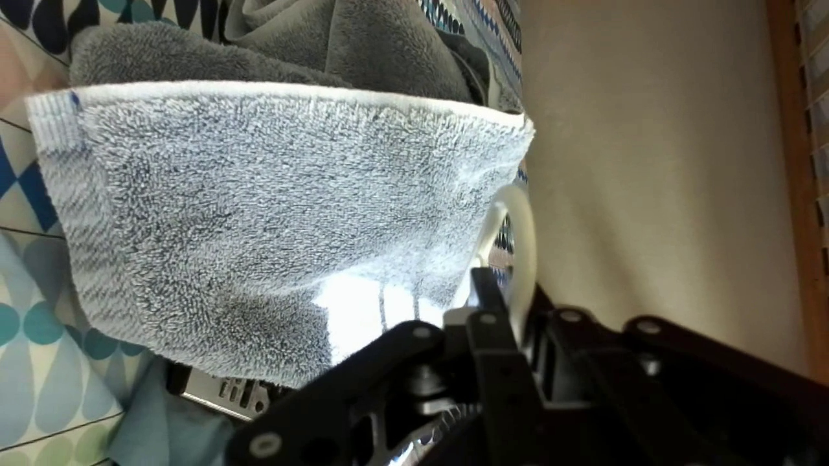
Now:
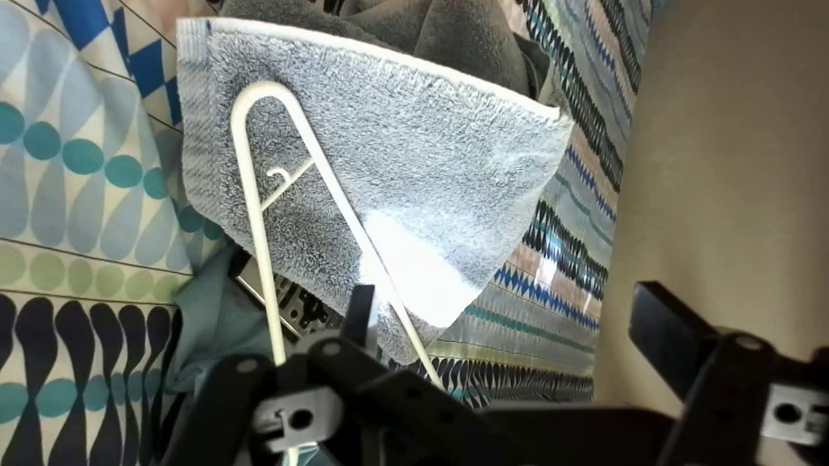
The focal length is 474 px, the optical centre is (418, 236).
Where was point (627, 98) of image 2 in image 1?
[514, 59]
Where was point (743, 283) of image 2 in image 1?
[647, 213]
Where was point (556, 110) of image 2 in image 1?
[520, 117]
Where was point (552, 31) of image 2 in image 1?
[438, 6]
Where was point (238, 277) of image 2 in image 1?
[184, 393]
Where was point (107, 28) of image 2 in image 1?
out of view
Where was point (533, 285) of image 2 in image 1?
hidden
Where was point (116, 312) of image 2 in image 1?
out of view
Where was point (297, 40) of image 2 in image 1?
[202, 96]
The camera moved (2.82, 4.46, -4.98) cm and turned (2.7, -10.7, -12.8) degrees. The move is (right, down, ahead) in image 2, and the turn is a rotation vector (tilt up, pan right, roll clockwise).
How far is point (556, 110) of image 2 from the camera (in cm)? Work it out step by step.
In image 1: (520, 117)
Lens distortion: small
Corrected for the turn = (520, 117) rotated by (-2.7, 10.7, 12.8) degrees = (639, 170)
Disparity in x = 639 - 556 = 83 px
Pixels from centre = 639 - 418 = 221 px
Depth = (focal length * move right - pixels from centre * move ahead) / disparity = (474 * 2.82 - 221 * (-4.98)) / 83 = (1336.68 - (-1100.58)) / 83 = 2437.26 / 83 = 29.4 cm
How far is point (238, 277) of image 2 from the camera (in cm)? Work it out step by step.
In image 1: (184, 393)
Lens distortion: small
Corrected for the turn = (184, 393) rotated by (-2.7, 10.7, 12.8) degrees = (254, 362)
Disparity in y = 362 - 277 = 85 px
Pixels from centre = 362 - 236 = 126 px
Depth = (focal length * move down - pixels from centre * move ahead) / disparity = (474 * 4.46 - 126 * (-4.98)) / 85 = (2114.04 - (-627.48)) / 85 = 2741.52 / 85 = 32.3 cm
